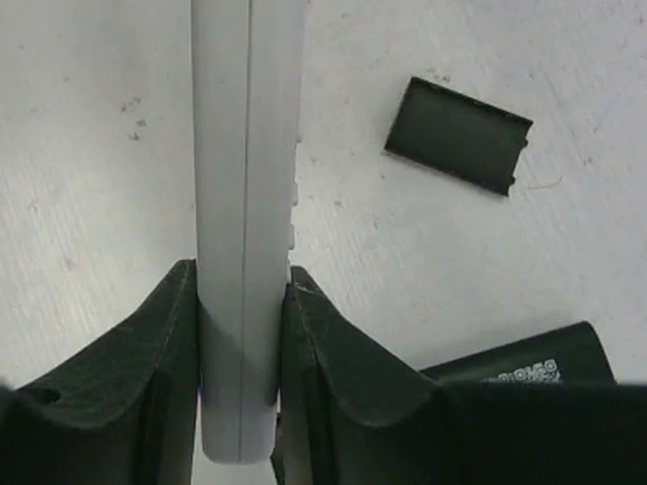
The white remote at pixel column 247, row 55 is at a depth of 93 mm.
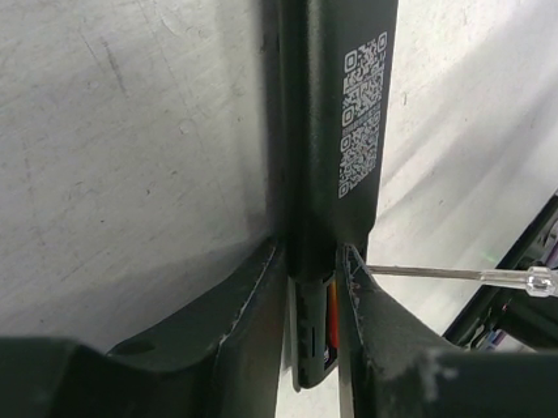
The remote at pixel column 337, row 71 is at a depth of 111 mm.
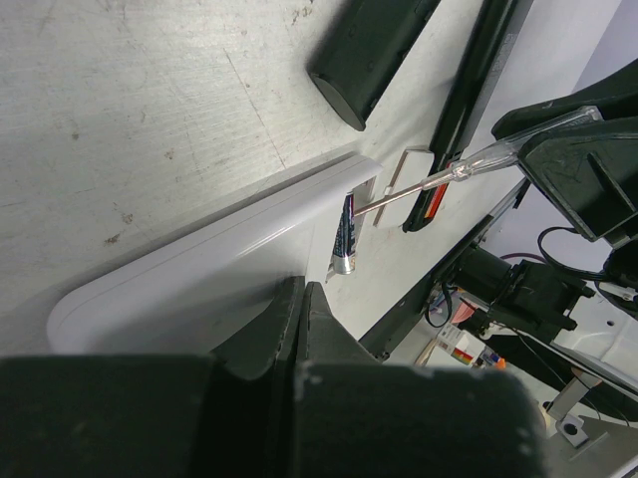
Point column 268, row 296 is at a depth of 138 mm.
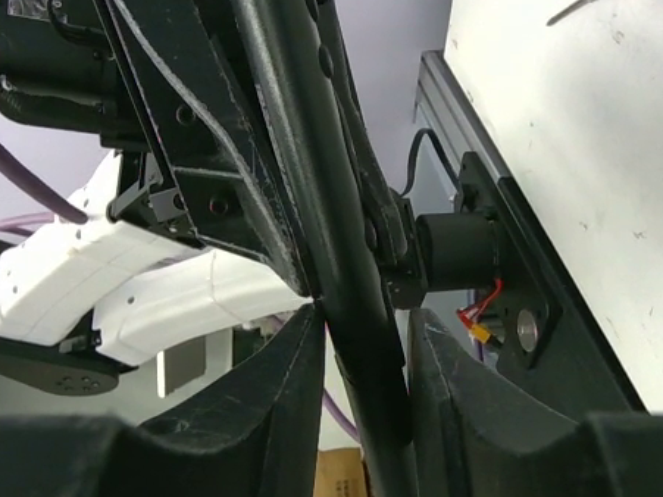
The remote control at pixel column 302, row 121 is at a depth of 112 mm.
